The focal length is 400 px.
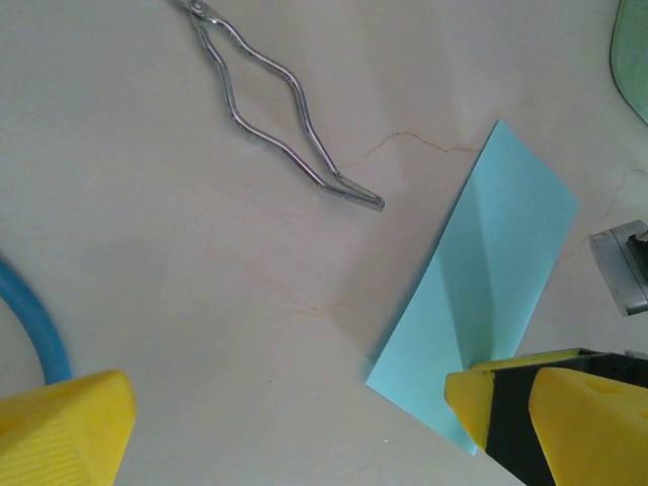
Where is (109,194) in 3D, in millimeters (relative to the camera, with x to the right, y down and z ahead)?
(-90, -20, 167)

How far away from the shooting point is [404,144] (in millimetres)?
234

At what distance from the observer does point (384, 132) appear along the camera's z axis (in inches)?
8.99

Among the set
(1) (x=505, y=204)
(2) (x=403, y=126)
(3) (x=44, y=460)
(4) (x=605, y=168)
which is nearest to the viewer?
(3) (x=44, y=460)

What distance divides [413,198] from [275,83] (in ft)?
0.330

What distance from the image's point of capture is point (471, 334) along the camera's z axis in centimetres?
25.0

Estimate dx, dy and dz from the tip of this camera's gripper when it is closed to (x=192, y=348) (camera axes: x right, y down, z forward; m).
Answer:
(-0.061, 0.013, 0.085)

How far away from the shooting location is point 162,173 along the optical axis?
0.176 metres

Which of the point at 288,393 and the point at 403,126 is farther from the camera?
the point at 403,126

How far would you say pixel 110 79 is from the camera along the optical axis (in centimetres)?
16.8

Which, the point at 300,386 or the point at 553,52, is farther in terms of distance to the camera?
the point at 553,52

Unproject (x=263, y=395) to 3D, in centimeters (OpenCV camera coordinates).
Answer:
(-2.9, 7.4, 19.1)

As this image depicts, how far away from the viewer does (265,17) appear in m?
0.200

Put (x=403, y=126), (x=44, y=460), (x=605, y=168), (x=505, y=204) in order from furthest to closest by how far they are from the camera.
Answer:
(x=605, y=168) > (x=505, y=204) > (x=403, y=126) > (x=44, y=460)

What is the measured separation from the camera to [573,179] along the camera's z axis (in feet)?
0.990

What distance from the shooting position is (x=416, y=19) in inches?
9.53

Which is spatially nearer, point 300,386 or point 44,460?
point 44,460

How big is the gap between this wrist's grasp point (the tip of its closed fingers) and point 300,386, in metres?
0.114

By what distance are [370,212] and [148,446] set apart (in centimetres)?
15.4

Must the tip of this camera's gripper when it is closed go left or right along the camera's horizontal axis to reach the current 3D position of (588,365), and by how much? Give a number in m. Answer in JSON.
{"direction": "right", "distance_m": 0.105}

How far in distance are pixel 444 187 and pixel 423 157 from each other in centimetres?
2.4

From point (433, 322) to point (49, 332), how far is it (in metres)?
0.192

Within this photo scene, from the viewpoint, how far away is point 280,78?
0.201 m

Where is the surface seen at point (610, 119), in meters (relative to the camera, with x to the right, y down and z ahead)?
(0.236, -0.101, 0.326)

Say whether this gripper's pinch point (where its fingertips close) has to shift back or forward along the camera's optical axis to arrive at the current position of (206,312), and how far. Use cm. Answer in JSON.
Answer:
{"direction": "forward", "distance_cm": 8.8}

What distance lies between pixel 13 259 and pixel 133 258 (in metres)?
0.042

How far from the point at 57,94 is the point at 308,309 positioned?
0.144 m
